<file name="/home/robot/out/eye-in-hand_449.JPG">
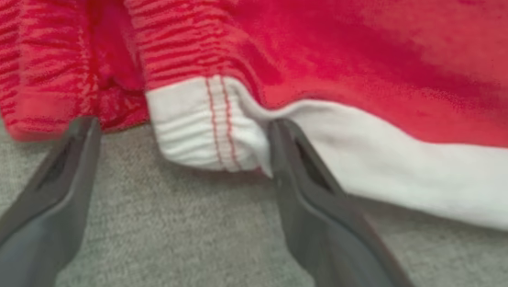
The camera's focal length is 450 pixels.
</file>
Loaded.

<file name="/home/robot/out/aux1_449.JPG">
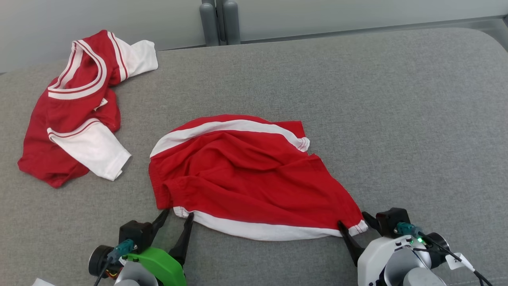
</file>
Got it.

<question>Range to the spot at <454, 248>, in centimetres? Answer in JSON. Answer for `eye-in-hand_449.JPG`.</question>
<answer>{"value_cm": 12.9}</answer>
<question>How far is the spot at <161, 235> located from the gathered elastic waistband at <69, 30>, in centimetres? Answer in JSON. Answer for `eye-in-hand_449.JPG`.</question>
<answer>{"value_cm": 5.4}</answer>
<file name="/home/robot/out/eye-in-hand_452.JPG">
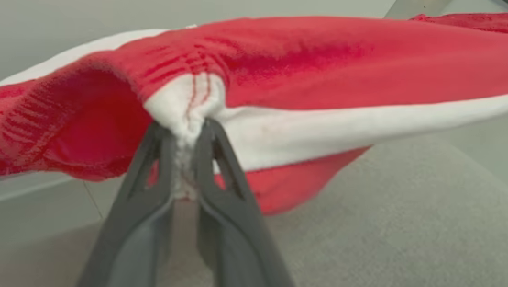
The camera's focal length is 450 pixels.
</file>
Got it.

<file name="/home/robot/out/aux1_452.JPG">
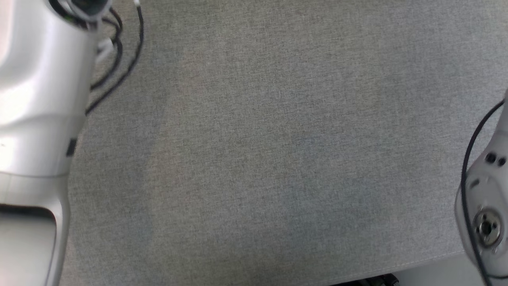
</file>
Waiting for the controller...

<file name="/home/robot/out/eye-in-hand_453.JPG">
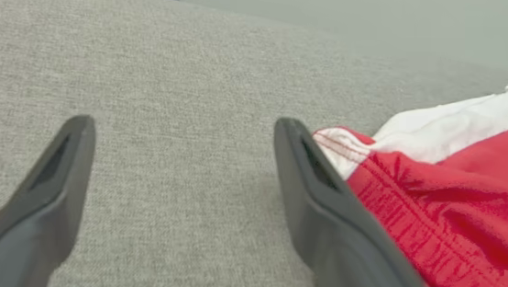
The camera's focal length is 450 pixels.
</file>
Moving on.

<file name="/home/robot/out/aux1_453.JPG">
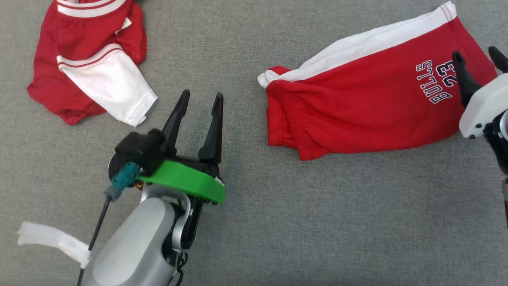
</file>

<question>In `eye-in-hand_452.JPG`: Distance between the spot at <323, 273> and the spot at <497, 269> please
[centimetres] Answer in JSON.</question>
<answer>{"value_cm": 19.5}</answer>
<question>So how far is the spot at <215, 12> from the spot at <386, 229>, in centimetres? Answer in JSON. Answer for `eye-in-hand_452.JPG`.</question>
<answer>{"value_cm": 38.0}</answer>
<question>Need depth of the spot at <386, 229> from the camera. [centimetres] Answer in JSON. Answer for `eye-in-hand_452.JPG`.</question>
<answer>{"value_cm": 41.2}</answer>
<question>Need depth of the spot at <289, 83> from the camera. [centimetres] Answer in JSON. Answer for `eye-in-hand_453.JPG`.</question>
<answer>{"value_cm": 28.9}</answer>
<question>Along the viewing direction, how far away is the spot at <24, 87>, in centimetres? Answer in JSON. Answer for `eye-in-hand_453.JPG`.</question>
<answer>{"value_cm": 19.7}</answer>
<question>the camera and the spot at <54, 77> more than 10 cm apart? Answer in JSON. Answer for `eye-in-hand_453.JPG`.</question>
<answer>{"value": true}</answer>
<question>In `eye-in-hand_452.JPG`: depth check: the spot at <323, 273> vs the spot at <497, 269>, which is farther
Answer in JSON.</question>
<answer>{"value": "spot at <497, 269>"}</answer>
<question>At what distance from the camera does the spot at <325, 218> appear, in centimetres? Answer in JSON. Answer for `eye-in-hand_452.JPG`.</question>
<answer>{"value_cm": 38.9}</answer>
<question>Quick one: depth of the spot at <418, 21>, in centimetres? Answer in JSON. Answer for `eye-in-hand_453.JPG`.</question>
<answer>{"value_cm": 84.5}</answer>
